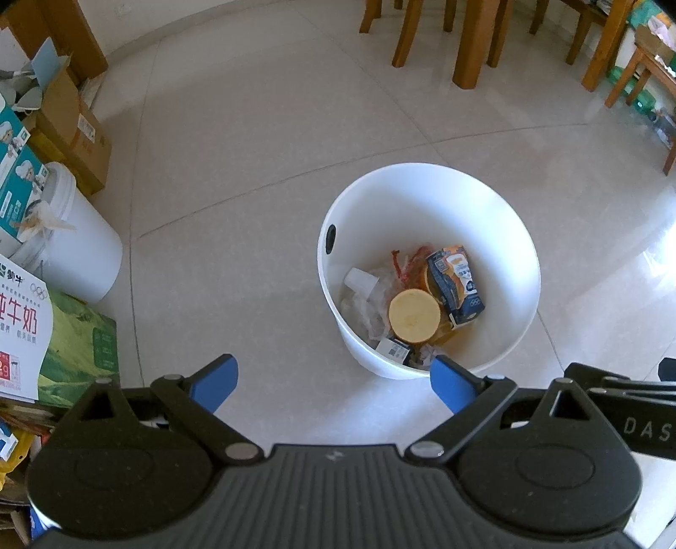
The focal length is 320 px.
The small dark box @ x=394, y=349 lies at roughly 15.1 inches from the camera.
The depth of the white lidded bucket @ x=72, y=236 is 16.1 inches.
For the small white cup @ x=360, y=281 versus the point at x=451, y=215, closer to the camera is the point at x=451, y=215.
The estimated distance from the small white cup @ x=360, y=281 to the small dark box @ x=394, y=349 is 4.2 inches.
In camera coordinates, the white round bin @ x=499, y=202 has a depth of 11.7 inches.
The nearer to the camera, of the round yellow lid @ x=414, y=316 and the point at x=347, y=393, is the round yellow lid @ x=414, y=316.
